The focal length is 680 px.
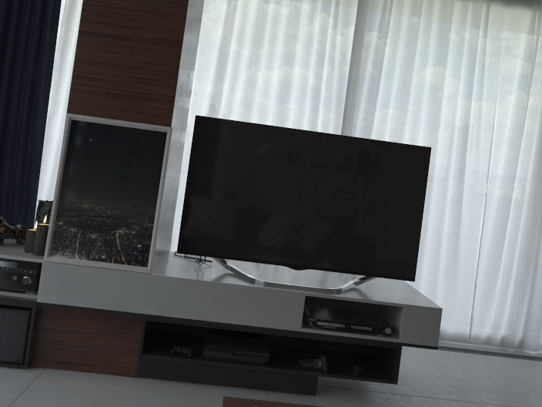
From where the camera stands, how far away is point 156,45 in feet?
10.7

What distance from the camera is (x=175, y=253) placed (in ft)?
13.2

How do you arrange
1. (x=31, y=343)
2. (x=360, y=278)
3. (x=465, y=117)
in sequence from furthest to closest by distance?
(x=465, y=117) > (x=360, y=278) > (x=31, y=343)

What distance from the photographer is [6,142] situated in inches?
185

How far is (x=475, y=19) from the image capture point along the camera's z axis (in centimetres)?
477

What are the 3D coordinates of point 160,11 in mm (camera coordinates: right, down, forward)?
(-536, -931, 3266)

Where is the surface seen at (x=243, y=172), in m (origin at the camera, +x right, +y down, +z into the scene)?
(-0.14, -0.16, 3.47)

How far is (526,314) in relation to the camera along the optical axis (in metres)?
4.95

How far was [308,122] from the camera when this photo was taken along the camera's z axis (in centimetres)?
484

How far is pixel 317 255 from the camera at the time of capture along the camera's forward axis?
351 centimetres

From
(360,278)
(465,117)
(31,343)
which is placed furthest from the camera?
(465,117)

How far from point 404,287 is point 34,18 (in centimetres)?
305

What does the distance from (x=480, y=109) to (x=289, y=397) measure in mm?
2600

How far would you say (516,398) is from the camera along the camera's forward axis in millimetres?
3770

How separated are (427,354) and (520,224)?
1.23m

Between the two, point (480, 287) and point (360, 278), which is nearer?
point (360, 278)

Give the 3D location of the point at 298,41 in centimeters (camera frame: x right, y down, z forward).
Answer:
(20, -117, 482)

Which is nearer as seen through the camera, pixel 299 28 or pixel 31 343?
pixel 31 343

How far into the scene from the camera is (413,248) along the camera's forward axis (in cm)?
352

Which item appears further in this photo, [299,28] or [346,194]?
[299,28]

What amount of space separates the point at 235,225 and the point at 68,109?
0.99 meters

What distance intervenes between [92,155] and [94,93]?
0.97ft

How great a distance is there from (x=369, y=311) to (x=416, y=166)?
87 cm
